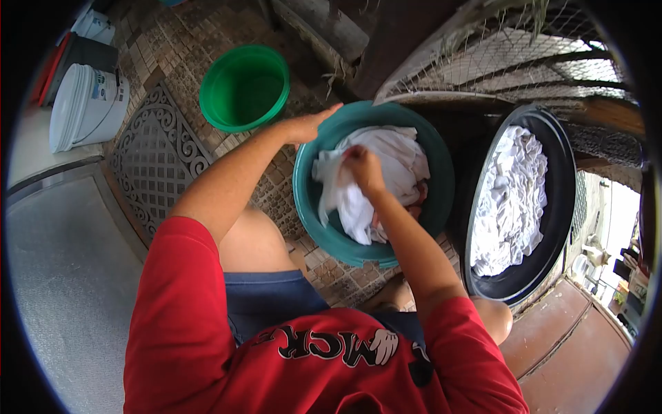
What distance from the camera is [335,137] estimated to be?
0.49 m

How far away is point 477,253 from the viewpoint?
0.49m

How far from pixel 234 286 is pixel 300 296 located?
0.387 feet

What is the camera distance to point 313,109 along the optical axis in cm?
48.9

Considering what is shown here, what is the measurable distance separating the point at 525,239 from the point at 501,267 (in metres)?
0.14

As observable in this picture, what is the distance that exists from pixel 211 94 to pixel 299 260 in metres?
0.48

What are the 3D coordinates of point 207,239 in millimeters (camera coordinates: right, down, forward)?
(-125, 22, 189)

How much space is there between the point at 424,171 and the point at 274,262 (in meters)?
0.42

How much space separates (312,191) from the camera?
1.665 ft

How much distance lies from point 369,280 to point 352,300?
3.50 inches

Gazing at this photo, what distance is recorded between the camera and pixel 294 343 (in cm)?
19.6

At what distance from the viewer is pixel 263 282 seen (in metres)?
0.29

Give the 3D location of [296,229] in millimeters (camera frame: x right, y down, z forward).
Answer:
(-96, 31, 579)

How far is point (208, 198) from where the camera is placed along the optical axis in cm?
19.6

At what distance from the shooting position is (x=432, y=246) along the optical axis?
295mm

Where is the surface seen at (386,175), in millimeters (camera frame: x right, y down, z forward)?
(135, -104, 501)

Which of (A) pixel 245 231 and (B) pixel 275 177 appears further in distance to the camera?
(B) pixel 275 177

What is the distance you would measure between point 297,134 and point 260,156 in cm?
8.6

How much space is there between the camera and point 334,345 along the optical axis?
200mm
